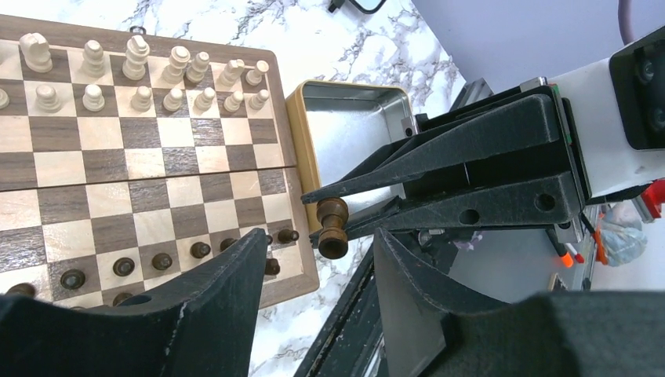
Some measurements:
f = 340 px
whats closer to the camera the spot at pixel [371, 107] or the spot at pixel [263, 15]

The spot at pixel [263, 15]

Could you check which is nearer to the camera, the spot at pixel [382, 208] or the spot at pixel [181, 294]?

The spot at pixel [181, 294]

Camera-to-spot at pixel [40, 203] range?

261 millimeters

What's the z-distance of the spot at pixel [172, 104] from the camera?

323 millimeters

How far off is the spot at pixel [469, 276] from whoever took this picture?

578 millimeters

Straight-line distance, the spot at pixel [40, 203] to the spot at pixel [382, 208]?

268 millimeters

